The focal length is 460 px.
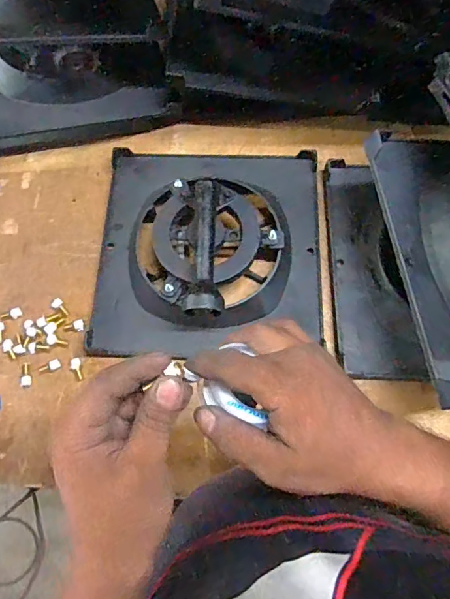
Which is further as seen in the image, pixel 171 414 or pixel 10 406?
pixel 10 406

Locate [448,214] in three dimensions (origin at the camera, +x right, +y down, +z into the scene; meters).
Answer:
(0.239, -0.092, 0.494)

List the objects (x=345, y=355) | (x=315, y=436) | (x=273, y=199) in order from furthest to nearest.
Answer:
(x=273, y=199), (x=345, y=355), (x=315, y=436)

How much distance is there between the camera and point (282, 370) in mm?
288

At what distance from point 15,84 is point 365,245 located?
52.3 cm

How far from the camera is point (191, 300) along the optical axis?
1.671ft

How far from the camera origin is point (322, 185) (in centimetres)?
65.1

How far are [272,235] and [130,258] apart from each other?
194 mm

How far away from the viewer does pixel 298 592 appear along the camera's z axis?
0.861 ft

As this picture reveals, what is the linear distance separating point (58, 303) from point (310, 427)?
437 millimetres

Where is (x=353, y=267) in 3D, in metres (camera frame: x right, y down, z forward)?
(0.169, -0.043, 0.614)

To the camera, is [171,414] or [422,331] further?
[422,331]

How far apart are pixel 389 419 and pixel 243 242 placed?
0.324m

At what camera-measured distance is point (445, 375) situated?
1.500 feet

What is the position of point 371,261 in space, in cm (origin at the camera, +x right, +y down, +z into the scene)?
(19.0, -5.0, 60.4)

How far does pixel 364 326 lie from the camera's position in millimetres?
590

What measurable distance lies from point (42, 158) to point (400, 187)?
20.54 inches

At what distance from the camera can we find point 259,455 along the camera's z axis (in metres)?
0.279

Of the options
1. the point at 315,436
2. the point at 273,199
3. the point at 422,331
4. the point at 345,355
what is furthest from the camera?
the point at 273,199

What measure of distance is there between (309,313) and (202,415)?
1.096 feet

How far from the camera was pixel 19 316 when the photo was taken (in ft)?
2.007

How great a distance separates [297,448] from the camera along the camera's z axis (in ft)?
0.912

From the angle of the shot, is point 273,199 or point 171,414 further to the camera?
point 273,199
